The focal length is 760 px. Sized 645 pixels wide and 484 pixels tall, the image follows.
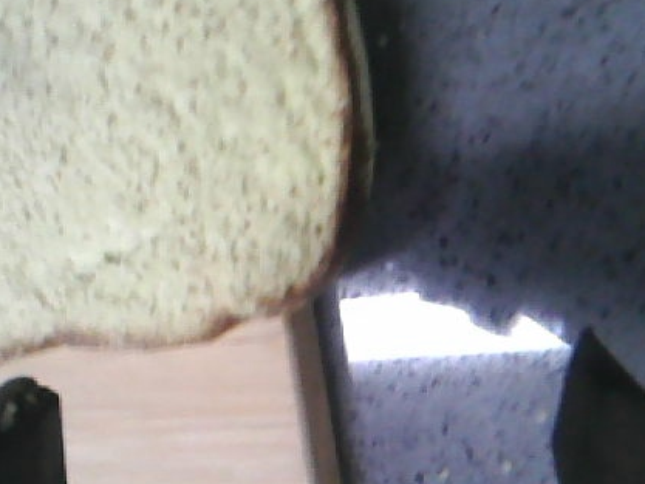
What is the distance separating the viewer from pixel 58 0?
0.656 feet

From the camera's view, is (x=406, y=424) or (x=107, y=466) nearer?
(x=406, y=424)

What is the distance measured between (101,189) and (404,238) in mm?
82

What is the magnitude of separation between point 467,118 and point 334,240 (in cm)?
4.9

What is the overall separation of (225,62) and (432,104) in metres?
0.054

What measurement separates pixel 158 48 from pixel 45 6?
0.130 feet

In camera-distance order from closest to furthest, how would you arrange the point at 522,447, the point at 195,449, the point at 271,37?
the point at 271,37
the point at 522,447
the point at 195,449

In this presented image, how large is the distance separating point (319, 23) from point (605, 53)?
0.067 metres

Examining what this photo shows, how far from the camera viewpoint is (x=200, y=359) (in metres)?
0.216

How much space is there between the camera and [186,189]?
0.190 m

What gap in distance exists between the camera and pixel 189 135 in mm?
187

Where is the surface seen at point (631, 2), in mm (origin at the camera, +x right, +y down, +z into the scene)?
(70, -54, 175)

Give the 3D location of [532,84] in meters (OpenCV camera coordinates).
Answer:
(0.051, -0.038, 0.186)

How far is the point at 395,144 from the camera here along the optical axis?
0.201 meters

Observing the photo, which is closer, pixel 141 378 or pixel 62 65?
pixel 62 65

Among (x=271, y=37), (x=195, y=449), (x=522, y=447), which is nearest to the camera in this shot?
(x=271, y=37)

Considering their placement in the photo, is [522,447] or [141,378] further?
[141,378]

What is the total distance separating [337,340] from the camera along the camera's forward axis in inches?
8.43

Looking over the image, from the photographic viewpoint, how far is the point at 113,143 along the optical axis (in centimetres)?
19.8

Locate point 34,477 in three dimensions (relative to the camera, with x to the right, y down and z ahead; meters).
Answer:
(-0.040, 0.032, 0.105)

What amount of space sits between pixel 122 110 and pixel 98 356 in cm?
8.0

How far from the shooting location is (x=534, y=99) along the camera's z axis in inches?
7.32

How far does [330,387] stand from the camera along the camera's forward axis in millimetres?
217
